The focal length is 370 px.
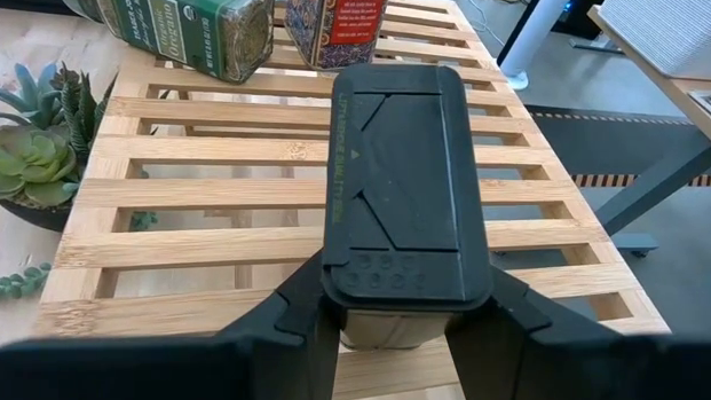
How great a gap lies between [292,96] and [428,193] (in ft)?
0.55

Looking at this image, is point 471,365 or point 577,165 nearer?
point 471,365

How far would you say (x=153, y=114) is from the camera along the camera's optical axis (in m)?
0.18

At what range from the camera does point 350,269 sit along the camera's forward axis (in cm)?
6.5

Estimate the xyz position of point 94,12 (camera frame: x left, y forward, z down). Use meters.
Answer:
(0.143, 0.199, -0.103)

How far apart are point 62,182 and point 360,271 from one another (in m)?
0.28

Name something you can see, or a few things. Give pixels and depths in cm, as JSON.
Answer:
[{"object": "black tin", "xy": [404, 183], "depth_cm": 7.2}, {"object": "shelf", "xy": [215, 195], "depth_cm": 16.1}]

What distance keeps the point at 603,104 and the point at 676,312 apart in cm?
126.8

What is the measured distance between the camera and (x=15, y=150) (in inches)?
9.84

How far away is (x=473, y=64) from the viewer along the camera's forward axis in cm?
28.6

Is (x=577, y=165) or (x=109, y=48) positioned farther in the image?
(x=577, y=165)

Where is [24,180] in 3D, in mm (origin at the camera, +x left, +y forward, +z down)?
(224, 247, -13)

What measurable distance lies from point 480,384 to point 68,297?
5.20 inches

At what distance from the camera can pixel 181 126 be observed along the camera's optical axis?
0.633 feet

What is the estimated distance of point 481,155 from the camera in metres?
0.21

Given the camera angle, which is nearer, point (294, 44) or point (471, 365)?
point (471, 365)

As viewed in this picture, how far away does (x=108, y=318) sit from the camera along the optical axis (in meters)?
0.12

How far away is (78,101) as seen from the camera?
0.26 meters
